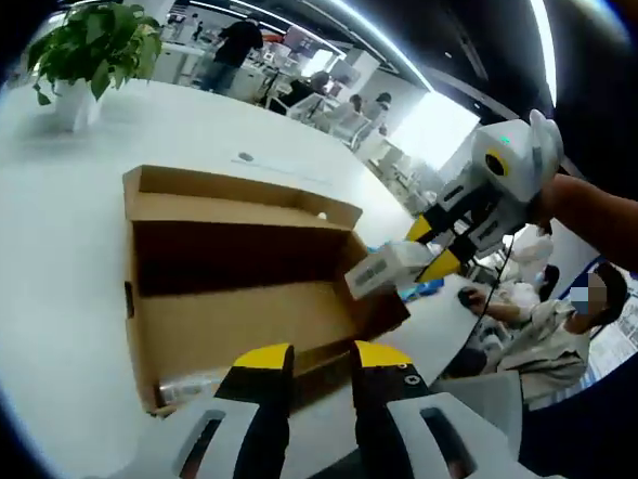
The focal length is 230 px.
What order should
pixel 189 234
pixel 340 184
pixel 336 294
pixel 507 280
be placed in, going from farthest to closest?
1. pixel 507 280
2. pixel 340 184
3. pixel 336 294
4. pixel 189 234

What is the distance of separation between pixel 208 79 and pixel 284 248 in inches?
109.18

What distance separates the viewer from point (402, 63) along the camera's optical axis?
411.7 cm

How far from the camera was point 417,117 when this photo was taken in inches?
181.88

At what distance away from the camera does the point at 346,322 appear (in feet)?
1.063

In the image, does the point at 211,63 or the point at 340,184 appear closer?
the point at 340,184

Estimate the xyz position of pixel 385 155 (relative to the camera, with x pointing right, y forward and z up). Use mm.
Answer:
(1451, 4669, 1859)

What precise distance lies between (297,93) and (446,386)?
109.00 inches

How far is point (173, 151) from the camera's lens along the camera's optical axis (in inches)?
15.17

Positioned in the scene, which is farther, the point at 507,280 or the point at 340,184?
the point at 507,280

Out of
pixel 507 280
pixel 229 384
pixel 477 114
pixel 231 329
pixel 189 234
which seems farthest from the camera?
pixel 477 114

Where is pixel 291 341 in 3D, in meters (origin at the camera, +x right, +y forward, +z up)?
(-0.033, 0.257, -0.124)

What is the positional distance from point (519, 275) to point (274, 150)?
8.150 ft

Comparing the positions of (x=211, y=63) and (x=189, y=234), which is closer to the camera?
(x=189, y=234)

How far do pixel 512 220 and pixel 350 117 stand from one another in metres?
3.124

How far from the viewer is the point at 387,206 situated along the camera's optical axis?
834mm

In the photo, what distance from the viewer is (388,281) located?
18.7 cm

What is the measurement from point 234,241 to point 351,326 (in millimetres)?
209

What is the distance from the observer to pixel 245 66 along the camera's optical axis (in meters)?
2.302

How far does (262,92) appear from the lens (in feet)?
8.219

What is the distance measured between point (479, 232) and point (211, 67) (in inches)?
113.72

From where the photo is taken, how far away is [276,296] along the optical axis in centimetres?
29.5

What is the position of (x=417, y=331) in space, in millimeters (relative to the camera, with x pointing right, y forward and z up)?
(197, 401, -183)
